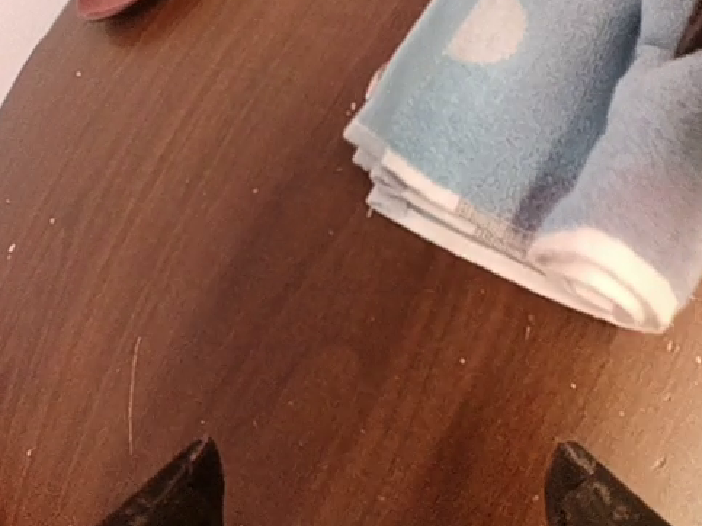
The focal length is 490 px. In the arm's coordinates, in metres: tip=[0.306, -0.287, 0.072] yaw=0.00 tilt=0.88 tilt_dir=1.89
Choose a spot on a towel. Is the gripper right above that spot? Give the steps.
Towel: pixel (480, 132)
Spot straight below the gripper: (451, 451)
Gap right in the picture ≈ 0.019 m
Gap up in the picture ≈ 0.100 m
Picture right, in the arm's axes = (cos(yaw), sin(yaw)) = (cos(0.00), sin(0.00)) = (1.000, 0.000)
Picture up, in the arm's axes = (-sin(yaw), cos(yaw)) = (0.000, 1.000)
Move = gap right × picture right + gap up × picture up = 0.019 × (1.000, 0.000) + 0.100 × (0.000, 1.000) = (0.019, 0.100) m
Target = tip + move = (0.306, -0.287) + (0.019, 0.100) = (0.325, -0.187) m
Distance to move = √(0.019² + 0.100²) = 0.102 m
Lined up (within 0.02 m)? 0.102 ≥ 0.02, so no
